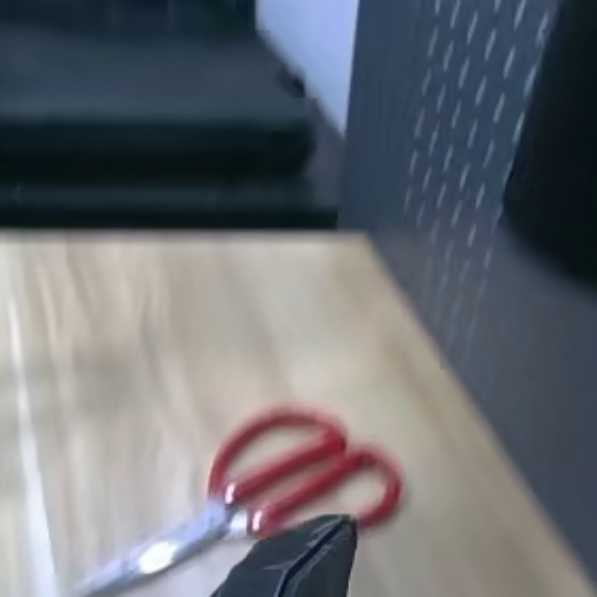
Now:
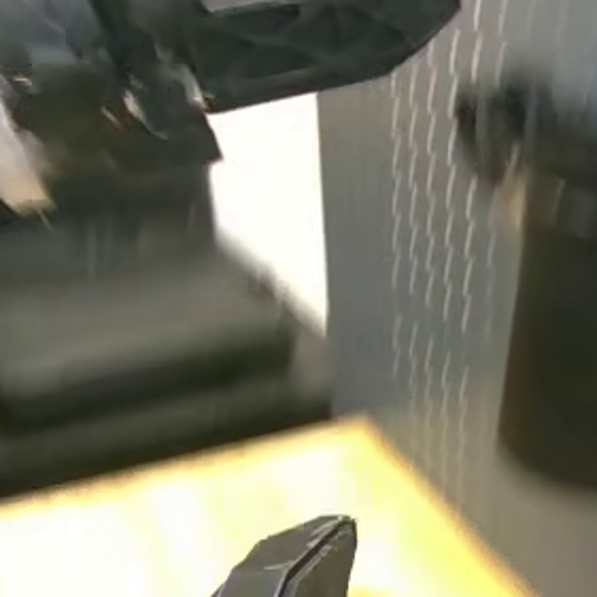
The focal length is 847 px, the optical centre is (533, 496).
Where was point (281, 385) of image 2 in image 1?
[291, 190]
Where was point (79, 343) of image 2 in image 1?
[74, 92]
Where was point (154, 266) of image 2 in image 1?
[176, 34]
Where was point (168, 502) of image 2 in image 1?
[129, 270]
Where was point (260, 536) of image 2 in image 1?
[222, 327]
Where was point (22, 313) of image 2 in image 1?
[17, 46]
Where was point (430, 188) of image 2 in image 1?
out of view
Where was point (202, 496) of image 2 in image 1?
[169, 272]
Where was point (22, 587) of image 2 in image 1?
out of view
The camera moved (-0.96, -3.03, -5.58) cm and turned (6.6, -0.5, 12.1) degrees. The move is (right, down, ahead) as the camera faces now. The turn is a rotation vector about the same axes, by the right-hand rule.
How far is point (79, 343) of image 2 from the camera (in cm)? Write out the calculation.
In image 1: (74, 92)
Lens distortion: small
Without the rotation = (74, 92) rotated by (-6.6, 0.5, -12.1) degrees = (40, 305)
Shift in x = 40 - 79 = -39 px
Pixels from centre = 40 - 533 = -493 px
Depth = (focal length · move right - pixels from centre · move ahead) / shift = (847 · (-0.96) - (-493) · (-5.58)) / (-39) = (-813.12 - 2750.94) / (-39) = -3564.06 / (-39) = 91.4 cm
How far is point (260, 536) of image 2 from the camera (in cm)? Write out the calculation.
In image 1: (222, 327)
Lens distortion: small
Without the rotation = (222, 327) rotated by (-6.6, 0.5, -12.1) degrees = (216, 493)
Shift in x = 216 - 260 = -44 px
Pixels from centre = 216 - 533 = -317 px
Depth = (focal length · move right - pixels from centre · move ahead) / shift = (847 · (-0.96) - (-317) · (-5.58)) / (-44) = (-813.12 - 1768.86) / (-44) = -2581.98 / (-44) = 58.7 cm
